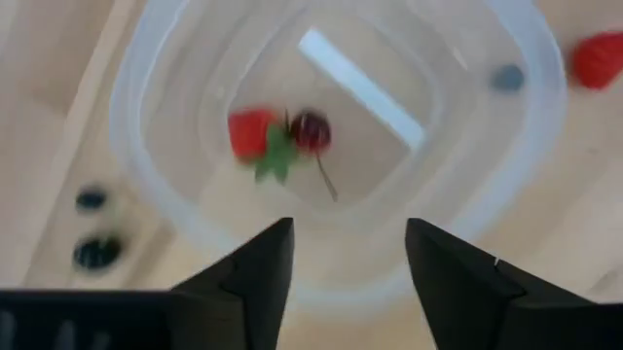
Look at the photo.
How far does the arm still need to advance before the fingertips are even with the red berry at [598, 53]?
6.7 cm
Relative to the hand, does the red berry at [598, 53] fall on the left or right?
Right
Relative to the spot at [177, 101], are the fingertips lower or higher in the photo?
Lower
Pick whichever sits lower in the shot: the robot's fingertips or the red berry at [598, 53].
The robot's fingertips
